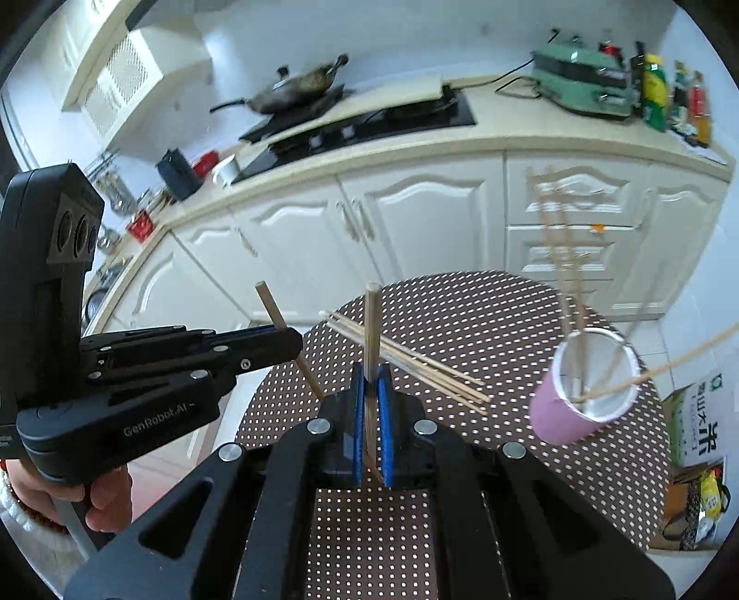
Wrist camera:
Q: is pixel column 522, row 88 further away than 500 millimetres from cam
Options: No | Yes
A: Yes
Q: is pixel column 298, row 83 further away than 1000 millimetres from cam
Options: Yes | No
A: No
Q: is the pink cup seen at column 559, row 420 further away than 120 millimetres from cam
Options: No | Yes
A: Yes
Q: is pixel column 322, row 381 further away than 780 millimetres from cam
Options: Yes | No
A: No
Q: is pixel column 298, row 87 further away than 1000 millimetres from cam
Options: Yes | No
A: No
